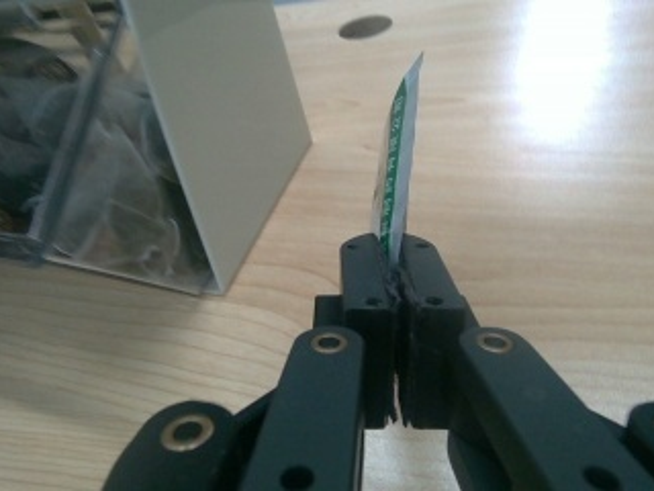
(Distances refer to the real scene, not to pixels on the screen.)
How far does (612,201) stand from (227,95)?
0.187 m

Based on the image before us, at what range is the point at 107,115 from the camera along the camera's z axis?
166mm

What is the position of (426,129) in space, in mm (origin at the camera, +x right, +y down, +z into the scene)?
(61, -71, 272)

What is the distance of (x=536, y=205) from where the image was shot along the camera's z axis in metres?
0.212

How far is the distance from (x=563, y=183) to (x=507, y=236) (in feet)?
0.150

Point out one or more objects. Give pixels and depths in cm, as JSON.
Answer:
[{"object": "thin green-and-white sachet", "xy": [397, 164], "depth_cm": 11.0}]

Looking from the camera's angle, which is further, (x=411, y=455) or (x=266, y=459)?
(x=411, y=455)

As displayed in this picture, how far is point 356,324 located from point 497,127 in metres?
0.219

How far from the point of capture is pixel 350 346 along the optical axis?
0.071 meters

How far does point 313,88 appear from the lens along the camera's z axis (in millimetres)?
341

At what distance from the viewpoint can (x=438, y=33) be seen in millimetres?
359

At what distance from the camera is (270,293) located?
0.212m

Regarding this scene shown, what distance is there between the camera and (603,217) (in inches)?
7.77

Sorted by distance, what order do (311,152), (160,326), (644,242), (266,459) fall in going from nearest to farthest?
1. (266,459)
2. (644,242)
3. (160,326)
4. (311,152)

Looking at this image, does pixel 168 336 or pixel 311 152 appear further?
pixel 311 152

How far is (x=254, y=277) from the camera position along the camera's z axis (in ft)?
0.729

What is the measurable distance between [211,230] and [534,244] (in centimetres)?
14.6

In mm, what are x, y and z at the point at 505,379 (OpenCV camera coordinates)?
(25, 19, 62)
